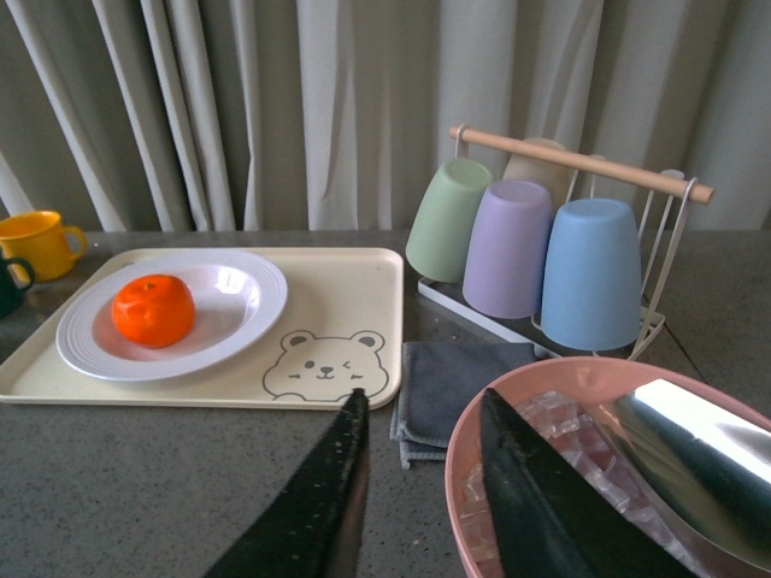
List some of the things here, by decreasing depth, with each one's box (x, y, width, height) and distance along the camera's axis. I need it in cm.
- yellow mug: [0, 211, 87, 71]; 57.1 cm
- white plate: [55, 249, 233, 133]; 54.6 cm
- green cup: [0, 252, 35, 66]; 54.4 cm
- beige bear tray: [0, 248, 404, 161]; 49.6 cm
- green cup: [406, 158, 88, 125]; 45.6 cm
- orange persimmon: [112, 275, 83, 73]; 44.4 cm
- gray cloth: [390, 342, 147, 126]; 41.7 cm
- purple cup: [463, 179, 89, 140]; 39.6 cm
- blue cup: [541, 199, 100, 153]; 36.2 cm
- pink bowl: [445, 356, 326, 222]; 31.5 cm
- metal scoop: [584, 379, 187, 198]; 27.3 cm

